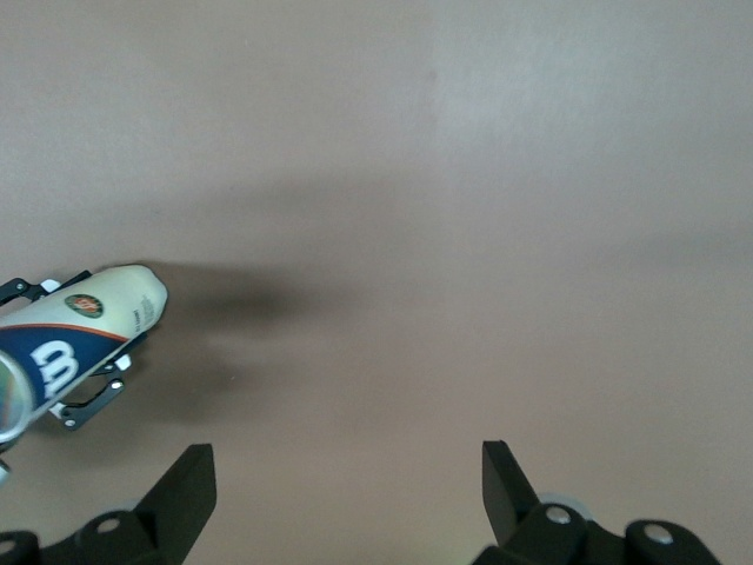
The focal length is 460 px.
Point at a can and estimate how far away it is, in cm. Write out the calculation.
Pixel: (55, 340)
Edges: (32, 303), (90, 374)
Apparent size = sqrt((90 - 32)^2 + (374 - 303)^2) = 92 px
Real size: about 6.9 cm
Distance from the camera = focal length * real size / apparent size = 460 * 6.9 / 92 = 34.5 cm
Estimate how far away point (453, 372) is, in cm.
50.8
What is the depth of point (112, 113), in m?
0.436
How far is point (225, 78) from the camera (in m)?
0.424
